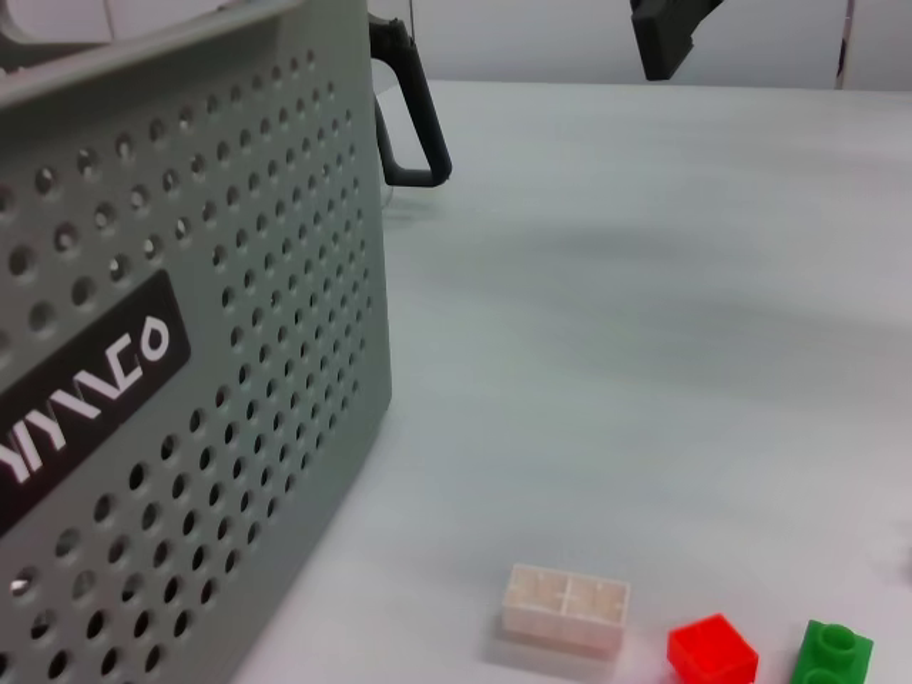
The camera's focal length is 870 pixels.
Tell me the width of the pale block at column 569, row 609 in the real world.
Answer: 1.9 cm
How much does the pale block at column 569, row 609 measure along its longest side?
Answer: 3.2 cm
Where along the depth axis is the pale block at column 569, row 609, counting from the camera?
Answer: 22.9 cm
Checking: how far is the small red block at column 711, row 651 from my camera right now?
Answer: 21.4 cm
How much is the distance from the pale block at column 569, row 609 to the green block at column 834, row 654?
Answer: 6.4 cm
